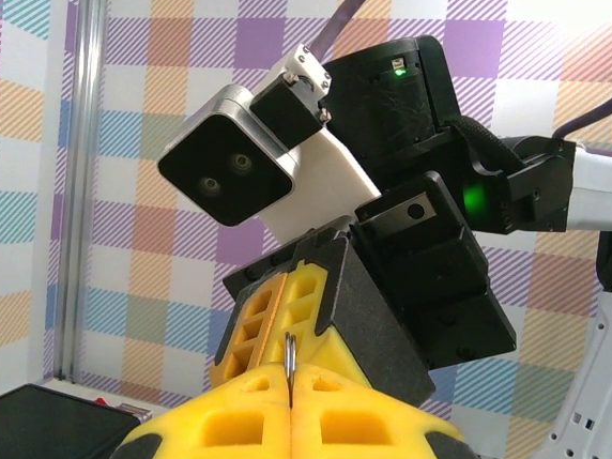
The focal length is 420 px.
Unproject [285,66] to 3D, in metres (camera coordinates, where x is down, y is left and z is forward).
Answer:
(-0.061, 0.008, 0.156)

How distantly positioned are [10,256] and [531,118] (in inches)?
34.60

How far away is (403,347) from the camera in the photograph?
143mm

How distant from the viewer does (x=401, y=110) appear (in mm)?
210

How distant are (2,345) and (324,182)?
0.765 meters

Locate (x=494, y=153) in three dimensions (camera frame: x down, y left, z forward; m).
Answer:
(-0.041, -0.102, 0.231)

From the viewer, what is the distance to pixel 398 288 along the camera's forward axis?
16.8 cm

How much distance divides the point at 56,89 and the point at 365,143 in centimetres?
74.8

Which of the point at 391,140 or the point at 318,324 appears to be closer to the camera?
the point at 318,324

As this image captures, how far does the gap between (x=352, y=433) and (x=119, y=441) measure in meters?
0.541

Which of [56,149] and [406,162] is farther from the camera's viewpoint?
[56,149]

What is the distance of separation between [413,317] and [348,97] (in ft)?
0.365

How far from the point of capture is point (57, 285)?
31.31 inches

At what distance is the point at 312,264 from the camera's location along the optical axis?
0.146 metres

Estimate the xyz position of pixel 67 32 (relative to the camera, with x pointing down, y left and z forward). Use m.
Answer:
(-0.364, 0.440, 0.751)

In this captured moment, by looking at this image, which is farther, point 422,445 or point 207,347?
point 207,347

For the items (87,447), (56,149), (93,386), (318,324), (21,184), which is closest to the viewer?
(318,324)

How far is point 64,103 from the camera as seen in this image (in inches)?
30.12

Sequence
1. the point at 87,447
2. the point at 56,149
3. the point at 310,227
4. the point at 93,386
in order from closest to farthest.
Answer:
the point at 310,227
the point at 87,447
the point at 56,149
the point at 93,386

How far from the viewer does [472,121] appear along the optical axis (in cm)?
23.2

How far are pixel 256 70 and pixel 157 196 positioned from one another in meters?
0.297

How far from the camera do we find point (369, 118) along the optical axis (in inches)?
8.28

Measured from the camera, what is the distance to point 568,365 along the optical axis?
0.664 metres
